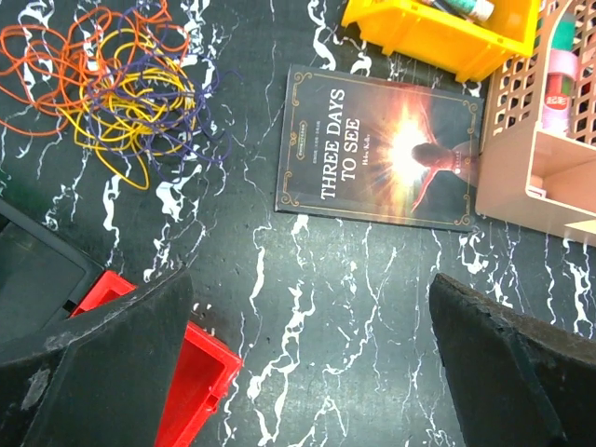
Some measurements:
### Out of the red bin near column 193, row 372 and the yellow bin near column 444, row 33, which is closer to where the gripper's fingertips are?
red bin

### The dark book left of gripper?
No.

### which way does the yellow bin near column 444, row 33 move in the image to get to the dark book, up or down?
down

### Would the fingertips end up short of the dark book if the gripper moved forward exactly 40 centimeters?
No.

